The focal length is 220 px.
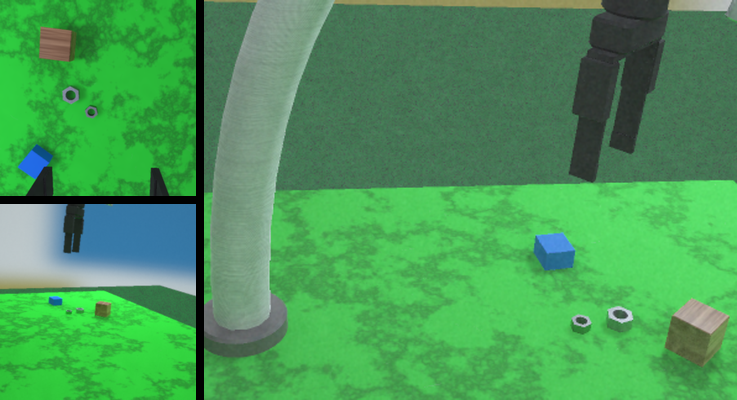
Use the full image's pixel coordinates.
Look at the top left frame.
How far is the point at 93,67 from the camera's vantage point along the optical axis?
0.36 meters

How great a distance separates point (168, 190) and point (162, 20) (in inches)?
12.02

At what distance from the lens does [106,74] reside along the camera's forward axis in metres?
0.36

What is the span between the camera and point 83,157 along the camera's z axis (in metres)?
0.40

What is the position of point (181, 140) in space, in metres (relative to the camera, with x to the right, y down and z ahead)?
(0.149, 0.076, 0.381)

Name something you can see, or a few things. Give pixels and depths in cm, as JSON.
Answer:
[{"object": "block", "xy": [35, 161], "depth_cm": 37.7}, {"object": "cube", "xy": [57, 44], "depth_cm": 31.4}, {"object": "nut", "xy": [89, 114], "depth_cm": 37.4}]

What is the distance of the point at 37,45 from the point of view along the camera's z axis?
359 mm

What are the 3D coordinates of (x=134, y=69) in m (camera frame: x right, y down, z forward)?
(0.060, -0.047, 0.358)

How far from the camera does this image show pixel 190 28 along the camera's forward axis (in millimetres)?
338

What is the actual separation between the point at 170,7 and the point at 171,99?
149mm

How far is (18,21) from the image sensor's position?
0.35 meters

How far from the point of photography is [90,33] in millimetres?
350

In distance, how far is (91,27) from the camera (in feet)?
1.14

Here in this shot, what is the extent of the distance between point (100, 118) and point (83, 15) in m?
0.17
